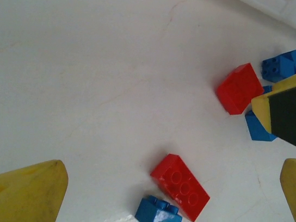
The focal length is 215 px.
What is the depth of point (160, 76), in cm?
24.6
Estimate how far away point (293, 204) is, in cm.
8.5
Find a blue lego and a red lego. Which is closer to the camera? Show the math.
Blue lego: at (156, 209), depth ≈ 18.9 cm
Red lego: at (180, 186), depth ≈ 21.5 cm
Comparison: 18.9 < 21.5
Closer to the camera: blue lego
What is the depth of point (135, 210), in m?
0.209
